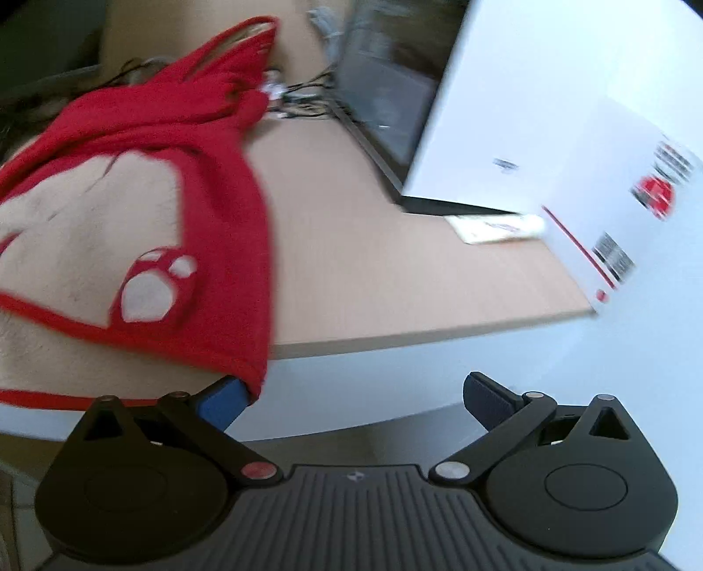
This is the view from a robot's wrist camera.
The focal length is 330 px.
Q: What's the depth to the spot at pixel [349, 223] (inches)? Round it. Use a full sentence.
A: The spot at pixel [349, 223] has a depth from the camera of 10 inches.
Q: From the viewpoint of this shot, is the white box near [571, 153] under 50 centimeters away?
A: Yes.
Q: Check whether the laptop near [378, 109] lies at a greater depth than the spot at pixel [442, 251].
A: Yes.
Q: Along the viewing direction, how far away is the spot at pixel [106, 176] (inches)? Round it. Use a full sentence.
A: Seen from the camera, the spot at pixel [106, 176] lies at a depth of 9 inches.
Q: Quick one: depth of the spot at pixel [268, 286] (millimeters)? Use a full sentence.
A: From where the picture was taken, the spot at pixel [268, 286] is about 178 millimeters away.
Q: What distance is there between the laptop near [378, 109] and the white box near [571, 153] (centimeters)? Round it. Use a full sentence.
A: From the laptop near [378, 109] to the white box near [571, 153] it is 23 centimeters.
